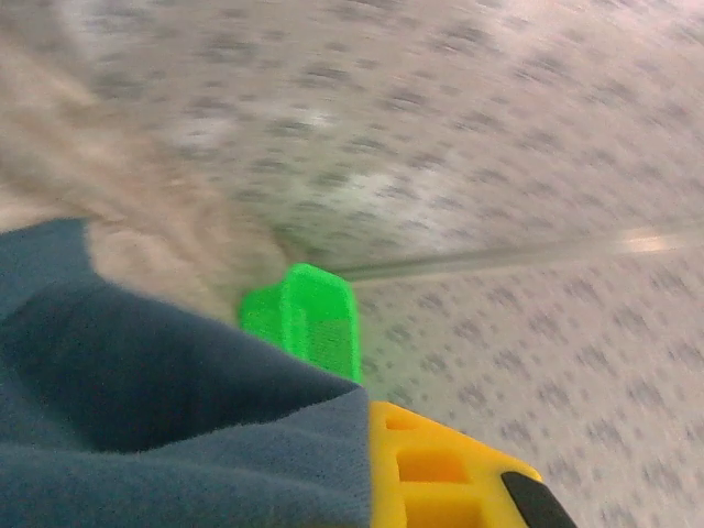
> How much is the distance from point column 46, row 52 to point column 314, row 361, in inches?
About 23.2 in apart.
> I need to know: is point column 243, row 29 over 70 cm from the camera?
Nope.
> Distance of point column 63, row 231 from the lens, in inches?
15.1 in, roughly.
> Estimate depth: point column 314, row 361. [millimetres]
797 mm, roughly.
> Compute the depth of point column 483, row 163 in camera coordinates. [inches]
Close to 21.3 in.
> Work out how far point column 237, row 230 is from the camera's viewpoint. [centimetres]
Around 64.1 cm.
